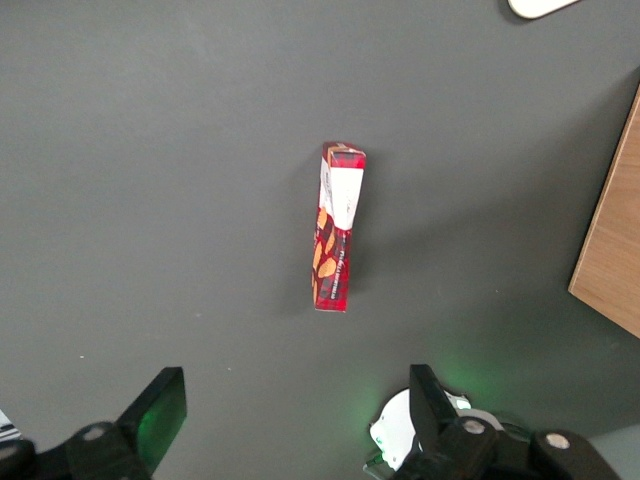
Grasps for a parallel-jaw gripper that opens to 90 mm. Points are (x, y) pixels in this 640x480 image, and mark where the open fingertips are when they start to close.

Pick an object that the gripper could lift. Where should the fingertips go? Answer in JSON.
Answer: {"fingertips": [[312, 240], [365, 237]]}

